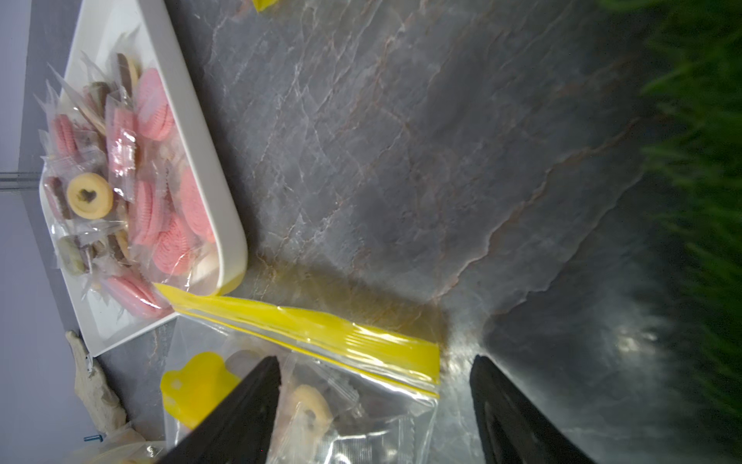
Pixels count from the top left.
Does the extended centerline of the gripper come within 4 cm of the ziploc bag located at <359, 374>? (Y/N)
Y
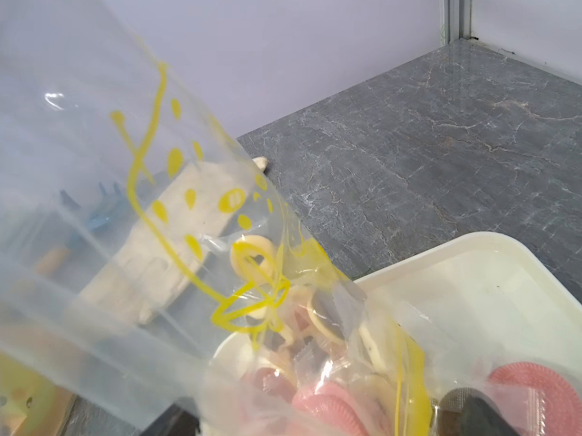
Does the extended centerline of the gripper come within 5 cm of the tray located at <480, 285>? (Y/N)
N
